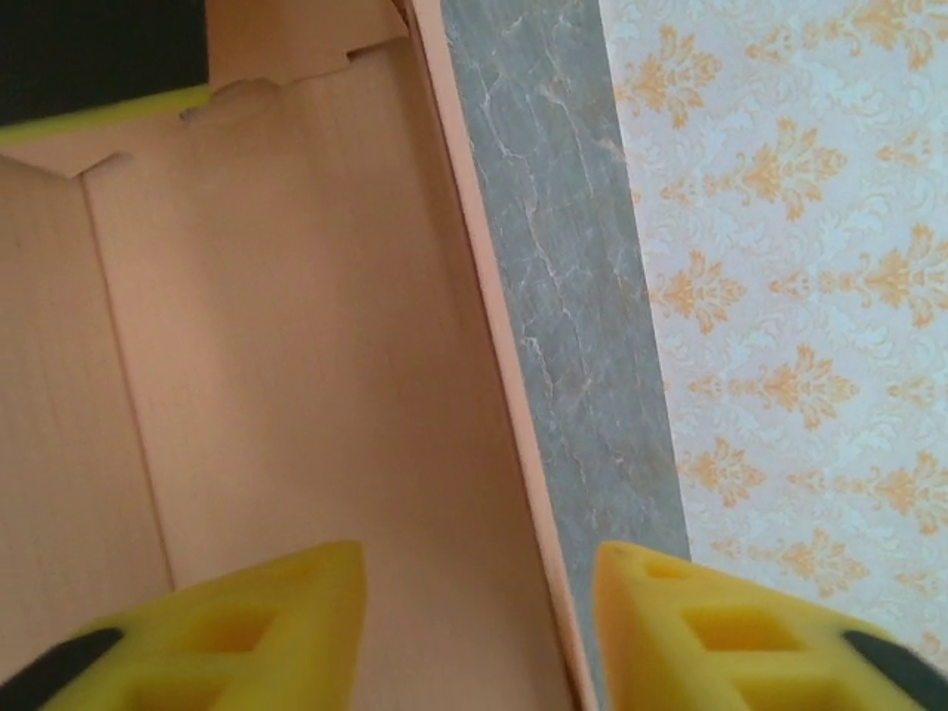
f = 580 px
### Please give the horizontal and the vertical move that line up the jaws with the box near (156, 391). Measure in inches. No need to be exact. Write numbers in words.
left by three inches and up by zero inches

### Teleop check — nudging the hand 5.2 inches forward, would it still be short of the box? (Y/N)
N

